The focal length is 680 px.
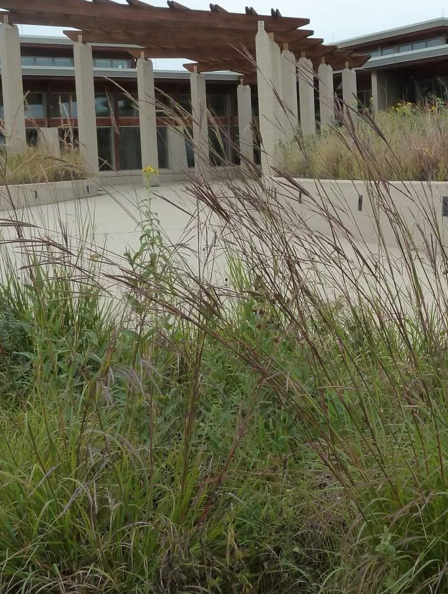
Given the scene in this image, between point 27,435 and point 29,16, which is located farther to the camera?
point 29,16

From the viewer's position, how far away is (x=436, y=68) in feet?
72.8

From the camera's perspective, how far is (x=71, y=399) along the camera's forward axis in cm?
217

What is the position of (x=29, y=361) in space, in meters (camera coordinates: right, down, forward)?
(-0.88, 0.29, 3.06)

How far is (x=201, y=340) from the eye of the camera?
186 cm

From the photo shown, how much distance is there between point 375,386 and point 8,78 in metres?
14.5

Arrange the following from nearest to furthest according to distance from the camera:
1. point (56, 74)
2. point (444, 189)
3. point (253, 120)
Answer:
point (253, 120) → point (444, 189) → point (56, 74)

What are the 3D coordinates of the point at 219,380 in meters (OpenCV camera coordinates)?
(-0.02, 0.31, 2.55)

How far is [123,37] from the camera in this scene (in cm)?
1538

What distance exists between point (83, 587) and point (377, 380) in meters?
1.00

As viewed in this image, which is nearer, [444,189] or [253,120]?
[253,120]

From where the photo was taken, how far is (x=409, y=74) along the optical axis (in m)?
23.2

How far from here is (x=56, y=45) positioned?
25.7 metres

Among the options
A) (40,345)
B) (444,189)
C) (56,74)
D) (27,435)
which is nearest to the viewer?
(27,435)

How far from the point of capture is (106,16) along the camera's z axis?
13.0 meters

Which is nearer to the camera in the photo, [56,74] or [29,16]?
[29,16]

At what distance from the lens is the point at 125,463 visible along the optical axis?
178cm

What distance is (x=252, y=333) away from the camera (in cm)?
266

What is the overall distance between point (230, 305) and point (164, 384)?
847mm

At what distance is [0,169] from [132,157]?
20.2 m

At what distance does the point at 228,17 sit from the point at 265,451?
12.8 m

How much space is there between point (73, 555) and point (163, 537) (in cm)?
24

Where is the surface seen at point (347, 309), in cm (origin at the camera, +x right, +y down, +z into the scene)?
(49, 5, 268)
